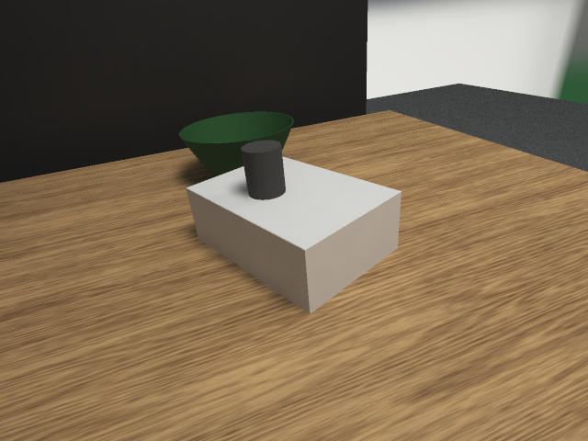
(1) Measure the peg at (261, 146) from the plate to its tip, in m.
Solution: 0.042 m.
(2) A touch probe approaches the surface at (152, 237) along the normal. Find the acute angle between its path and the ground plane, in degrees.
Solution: 90 degrees.
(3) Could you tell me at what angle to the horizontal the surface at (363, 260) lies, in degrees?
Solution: 90 degrees.
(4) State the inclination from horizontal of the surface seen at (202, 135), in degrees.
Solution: 63 degrees.
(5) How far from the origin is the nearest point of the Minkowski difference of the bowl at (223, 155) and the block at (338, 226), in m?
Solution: 0.039 m.
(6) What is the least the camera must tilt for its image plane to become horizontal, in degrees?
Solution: 61 degrees.
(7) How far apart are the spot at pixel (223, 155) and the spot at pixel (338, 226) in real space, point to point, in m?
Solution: 0.237 m.
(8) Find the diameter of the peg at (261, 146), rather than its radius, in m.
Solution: 0.034 m.
